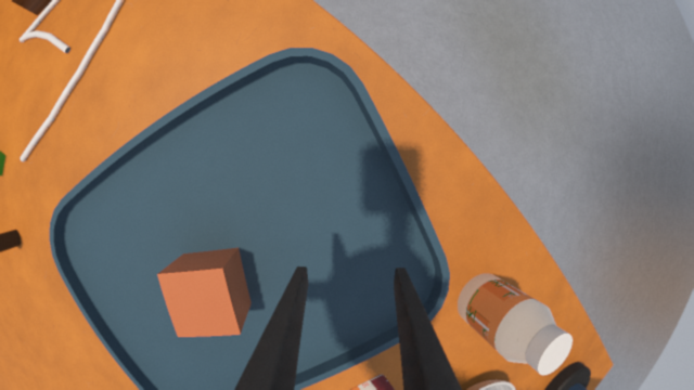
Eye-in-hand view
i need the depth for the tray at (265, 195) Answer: 19cm
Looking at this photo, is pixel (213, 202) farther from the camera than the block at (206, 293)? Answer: yes
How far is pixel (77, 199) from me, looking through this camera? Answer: 16cm
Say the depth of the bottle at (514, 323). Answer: 15cm
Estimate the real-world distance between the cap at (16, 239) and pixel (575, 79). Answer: 187cm
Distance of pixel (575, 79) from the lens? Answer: 111cm
